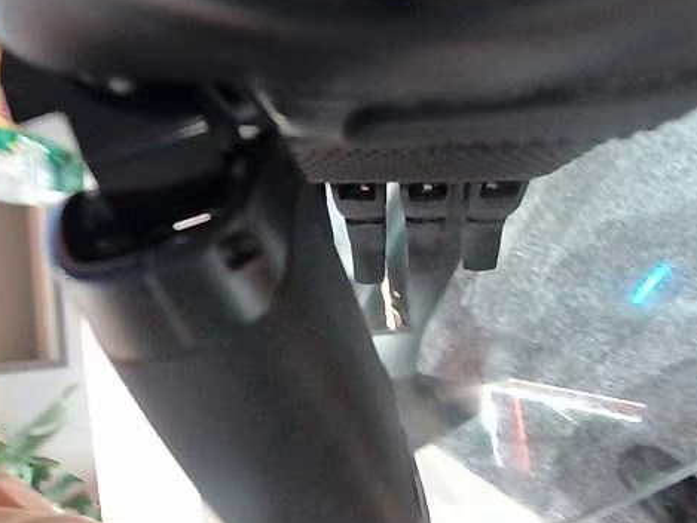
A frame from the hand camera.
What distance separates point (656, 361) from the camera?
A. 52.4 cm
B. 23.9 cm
A
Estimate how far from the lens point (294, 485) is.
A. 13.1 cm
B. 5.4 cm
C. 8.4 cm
C
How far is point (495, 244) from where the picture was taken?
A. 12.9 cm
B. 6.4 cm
A
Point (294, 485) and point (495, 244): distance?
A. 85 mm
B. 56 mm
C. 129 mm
A
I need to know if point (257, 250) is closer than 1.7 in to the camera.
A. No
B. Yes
A
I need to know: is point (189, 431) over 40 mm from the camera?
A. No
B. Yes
B
